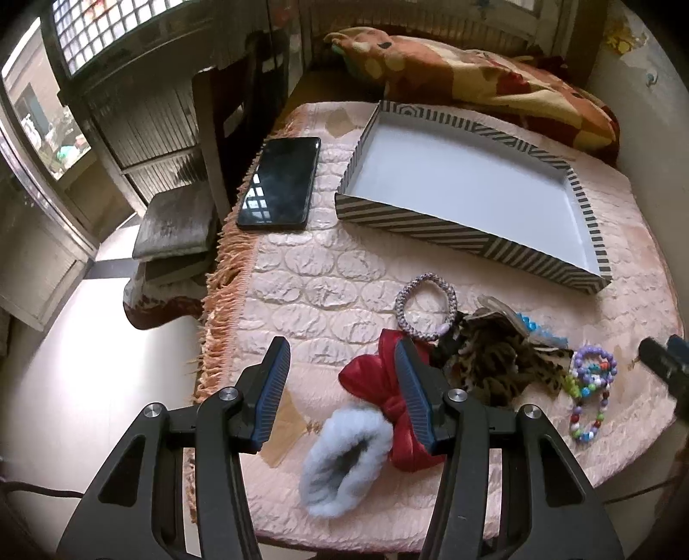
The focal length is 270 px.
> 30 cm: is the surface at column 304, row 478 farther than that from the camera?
No
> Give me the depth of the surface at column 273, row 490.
14.5 cm
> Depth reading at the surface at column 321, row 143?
32.1 cm
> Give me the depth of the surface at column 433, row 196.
27.2 cm
